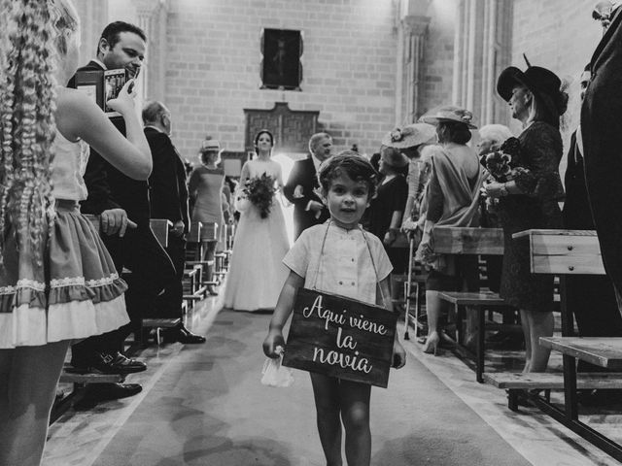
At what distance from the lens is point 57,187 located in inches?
59.5

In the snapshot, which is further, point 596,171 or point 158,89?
point 158,89

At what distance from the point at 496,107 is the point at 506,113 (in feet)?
0.58

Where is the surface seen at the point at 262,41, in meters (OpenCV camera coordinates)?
(-1.17, -4.67, 14.38)

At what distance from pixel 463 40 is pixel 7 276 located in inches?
310

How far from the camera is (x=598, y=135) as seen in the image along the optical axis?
113 cm

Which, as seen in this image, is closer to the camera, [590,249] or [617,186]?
[617,186]

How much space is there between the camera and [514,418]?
9.53 ft

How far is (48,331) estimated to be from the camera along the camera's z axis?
1346 mm

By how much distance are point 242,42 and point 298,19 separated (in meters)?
1.50

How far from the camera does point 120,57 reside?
2.87 metres

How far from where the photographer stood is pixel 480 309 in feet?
11.6

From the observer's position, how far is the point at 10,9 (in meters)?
1.38

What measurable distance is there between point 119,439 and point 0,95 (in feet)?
5.30

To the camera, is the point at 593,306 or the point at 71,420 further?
the point at 593,306

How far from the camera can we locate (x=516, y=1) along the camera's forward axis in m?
10.7

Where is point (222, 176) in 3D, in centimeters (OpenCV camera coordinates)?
(-111, -71, 740)

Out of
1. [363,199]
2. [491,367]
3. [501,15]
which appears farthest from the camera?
[501,15]

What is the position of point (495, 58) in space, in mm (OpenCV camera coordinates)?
(2379, -2253, 7629)

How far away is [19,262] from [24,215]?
0.11m

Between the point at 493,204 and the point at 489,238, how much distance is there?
70cm

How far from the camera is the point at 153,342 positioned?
4.64m

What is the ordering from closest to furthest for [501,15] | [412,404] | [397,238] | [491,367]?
[412,404] < [491,367] < [397,238] < [501,15]
